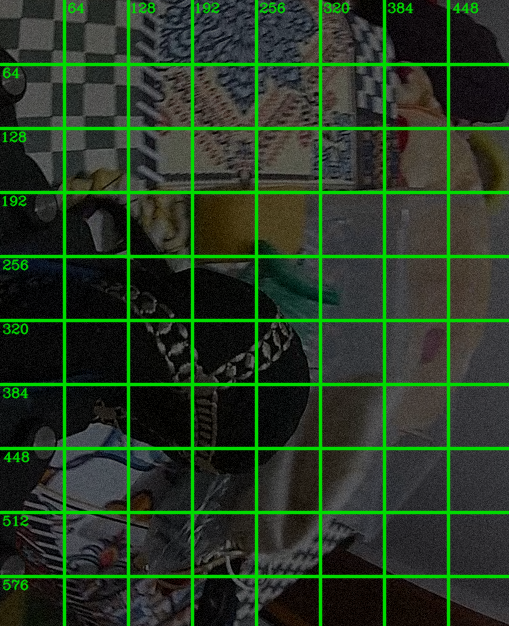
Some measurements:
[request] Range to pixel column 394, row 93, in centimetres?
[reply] about 33.2 cm
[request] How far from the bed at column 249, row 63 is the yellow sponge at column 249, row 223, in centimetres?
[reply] about 10.7 cm
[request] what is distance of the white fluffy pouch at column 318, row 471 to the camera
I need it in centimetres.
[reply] about 20.2 cm
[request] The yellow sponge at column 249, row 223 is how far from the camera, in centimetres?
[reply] about 18.1 cm
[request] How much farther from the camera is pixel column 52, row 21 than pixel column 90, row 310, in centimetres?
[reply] about 4.7 cm
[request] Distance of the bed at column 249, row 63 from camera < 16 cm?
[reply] no
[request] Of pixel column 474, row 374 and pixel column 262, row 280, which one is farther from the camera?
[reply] pixel column 474, row 374
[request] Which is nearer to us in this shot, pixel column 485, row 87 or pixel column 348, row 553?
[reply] pixel column 485, row 87
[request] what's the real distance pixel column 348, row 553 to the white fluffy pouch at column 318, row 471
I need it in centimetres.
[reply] about 252.6 cm
